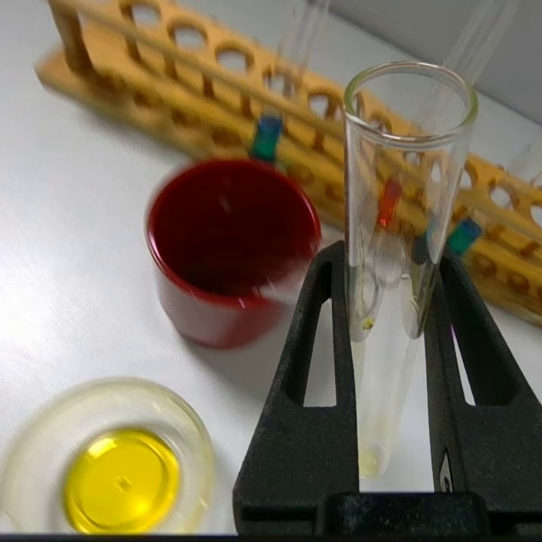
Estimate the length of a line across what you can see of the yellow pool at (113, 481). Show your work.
Real size ≈ 5.6 cm
Opposite edges: (64, 481), (181, 481)
Size in pixels = 181 - 64 = 117 px
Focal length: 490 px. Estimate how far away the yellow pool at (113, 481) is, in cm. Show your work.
Distance = focal length * real size / size in pixels = 490 * 5.6 / 117 = 23.5 cm
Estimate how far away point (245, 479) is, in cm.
8.2
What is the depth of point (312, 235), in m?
0.244
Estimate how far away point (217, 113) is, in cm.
35.1
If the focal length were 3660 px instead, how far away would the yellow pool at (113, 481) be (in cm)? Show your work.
Distance = focal length * real size / size in pixels = 3660 * 5.6 / 117 = 175.2 cm
